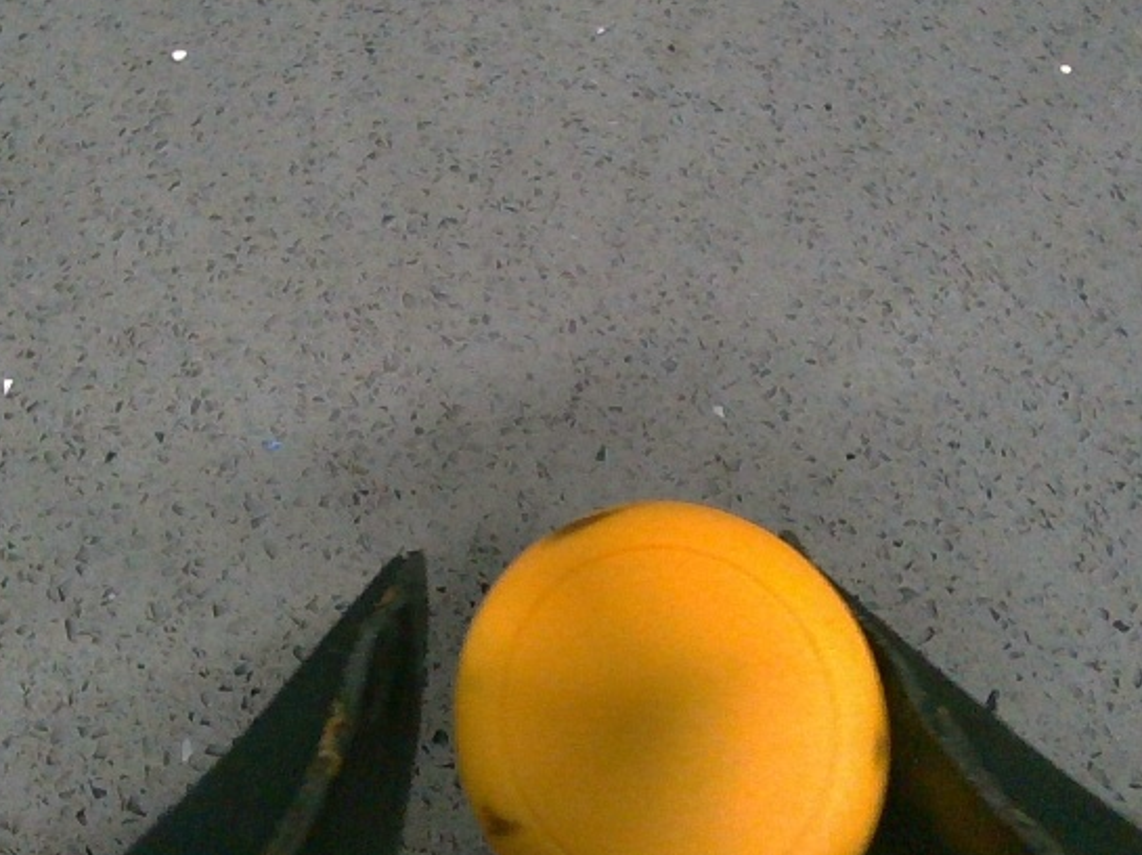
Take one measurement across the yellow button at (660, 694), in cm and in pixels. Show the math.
Real size ≈ 3.8 cm
Edges: (455, 694), (881, 694)
Size in pixels = 881 − 455 = 426 px
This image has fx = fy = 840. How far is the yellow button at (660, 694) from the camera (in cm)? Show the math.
Depth = focal length × real size / size in pixels = 840 × 3.8 / 426 = 7.5 cm
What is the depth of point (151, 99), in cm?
21.4
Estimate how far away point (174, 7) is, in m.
0.230
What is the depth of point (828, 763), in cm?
7.0
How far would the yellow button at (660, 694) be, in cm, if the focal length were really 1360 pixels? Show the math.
Depth = focal length × real size / size in pixels = 1360 × 3.8 / 426 = 12.1 cm
